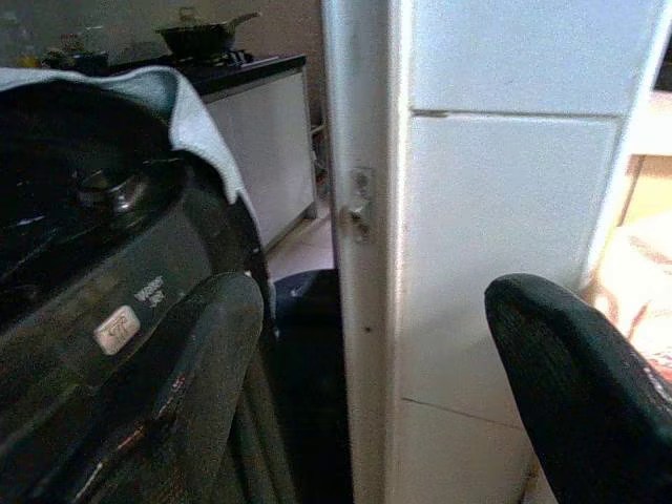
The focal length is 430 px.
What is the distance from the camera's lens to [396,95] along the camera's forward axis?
265 mm

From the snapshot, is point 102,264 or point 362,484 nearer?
point 102,264

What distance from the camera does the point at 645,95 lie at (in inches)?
9.20

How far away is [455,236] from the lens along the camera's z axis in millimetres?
315

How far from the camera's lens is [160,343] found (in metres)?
0.071

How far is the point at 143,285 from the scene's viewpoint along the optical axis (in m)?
0.206

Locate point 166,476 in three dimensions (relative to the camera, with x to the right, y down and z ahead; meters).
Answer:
(-0.025, 0.032, 0.060)

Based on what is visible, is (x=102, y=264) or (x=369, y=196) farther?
(x=369, y=196)

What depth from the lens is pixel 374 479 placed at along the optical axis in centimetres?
52.4

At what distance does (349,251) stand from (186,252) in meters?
0.143

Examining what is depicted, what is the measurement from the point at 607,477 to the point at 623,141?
0.810ft

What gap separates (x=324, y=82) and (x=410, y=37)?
0.061m

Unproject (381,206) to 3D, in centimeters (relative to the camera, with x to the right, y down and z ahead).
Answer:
(3.2, -3.4, 30.8)

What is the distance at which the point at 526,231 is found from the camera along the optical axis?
0.295 meters

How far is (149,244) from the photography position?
210 mm

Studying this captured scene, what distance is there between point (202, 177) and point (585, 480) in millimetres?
230

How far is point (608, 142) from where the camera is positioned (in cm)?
24.9

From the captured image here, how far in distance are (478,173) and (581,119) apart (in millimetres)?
67

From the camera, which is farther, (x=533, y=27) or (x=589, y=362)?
(x=533, y=27)

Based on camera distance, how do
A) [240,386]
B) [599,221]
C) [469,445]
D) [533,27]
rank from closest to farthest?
1. [240,386]
2. [533,27]
3. [599,221]
4. [469,445]

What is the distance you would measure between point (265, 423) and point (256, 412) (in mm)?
18

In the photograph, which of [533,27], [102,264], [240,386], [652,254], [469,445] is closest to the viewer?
[240,386]

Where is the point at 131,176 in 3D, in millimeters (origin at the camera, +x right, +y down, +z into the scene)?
(-117, -44, 240)
